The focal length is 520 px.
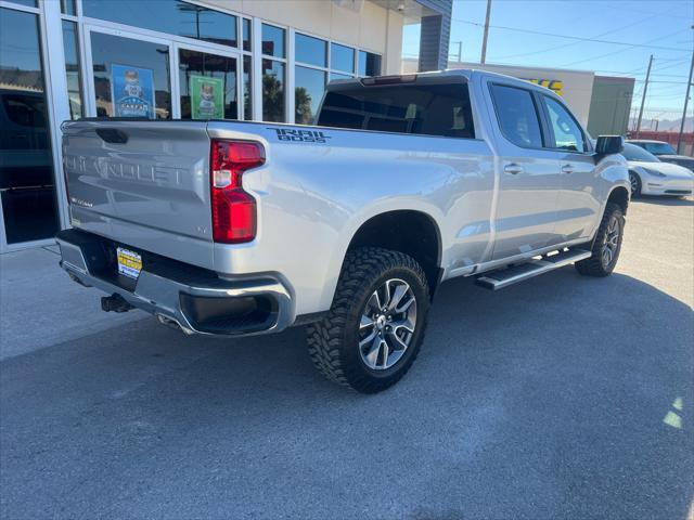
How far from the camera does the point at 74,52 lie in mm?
6547

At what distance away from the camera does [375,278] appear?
10.0 ft

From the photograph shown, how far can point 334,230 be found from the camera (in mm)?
2754

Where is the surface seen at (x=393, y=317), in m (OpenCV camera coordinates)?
(0.30, 0.38, 3.41)

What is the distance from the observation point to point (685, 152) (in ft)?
147

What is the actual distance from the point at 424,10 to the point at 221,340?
34.5ft

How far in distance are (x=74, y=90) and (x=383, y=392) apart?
18.9 ft

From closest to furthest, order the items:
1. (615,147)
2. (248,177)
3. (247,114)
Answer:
1. (248,177)
2. (615,147)
3. (247,114)

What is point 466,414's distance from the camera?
3.13m

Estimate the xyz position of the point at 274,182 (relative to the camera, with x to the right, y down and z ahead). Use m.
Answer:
(-0.34, -0.36, 2.45)

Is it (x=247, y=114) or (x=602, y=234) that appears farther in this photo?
(x=247, y=114)

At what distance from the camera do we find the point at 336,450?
2.76 m

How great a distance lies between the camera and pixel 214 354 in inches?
151

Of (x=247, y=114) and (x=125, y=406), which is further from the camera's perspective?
(x=247, y=114)

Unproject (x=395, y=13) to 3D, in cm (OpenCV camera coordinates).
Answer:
(112, -575, 1219)

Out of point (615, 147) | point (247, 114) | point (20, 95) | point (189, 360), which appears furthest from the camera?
point (247, 114)

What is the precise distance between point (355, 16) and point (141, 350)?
30.7 ft

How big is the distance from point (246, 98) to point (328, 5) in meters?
2.79

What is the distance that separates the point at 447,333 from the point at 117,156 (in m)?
2.85

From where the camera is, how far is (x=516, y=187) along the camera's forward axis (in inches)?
164

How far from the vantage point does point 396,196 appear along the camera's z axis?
3.08 meters

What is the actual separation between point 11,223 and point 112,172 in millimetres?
4350
